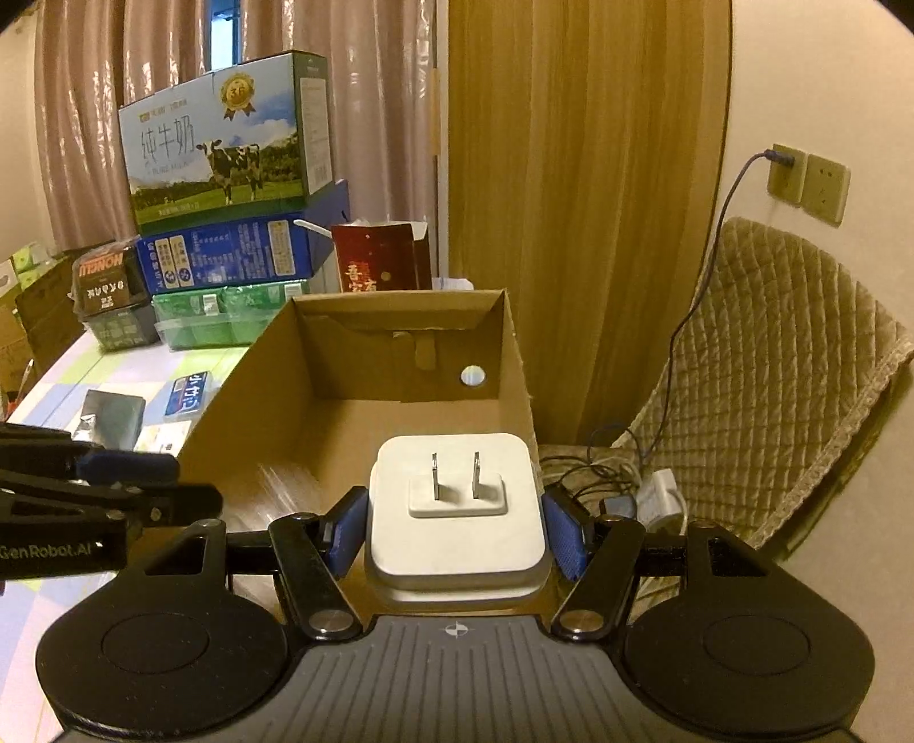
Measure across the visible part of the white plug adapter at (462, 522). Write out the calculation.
Actual size ~ 5.0 cm
Endpoints: (368, 525), (542, 520)
Size in the image = sqrt((542 - 368)**2 + (525 - 520)**2) = 174 px
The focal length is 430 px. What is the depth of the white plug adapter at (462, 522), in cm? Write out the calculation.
Depth = focal length * actual size / size in the image = 430 * 5.0 / 174 = 12.4 cm
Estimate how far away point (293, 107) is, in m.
0.369
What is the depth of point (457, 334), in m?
0.413
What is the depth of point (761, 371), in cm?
50.1
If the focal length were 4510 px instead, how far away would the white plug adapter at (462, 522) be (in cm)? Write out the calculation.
Depth = focal length * actual size / size in the image = 4510 * 5.0 / 174 = 129.6 cm
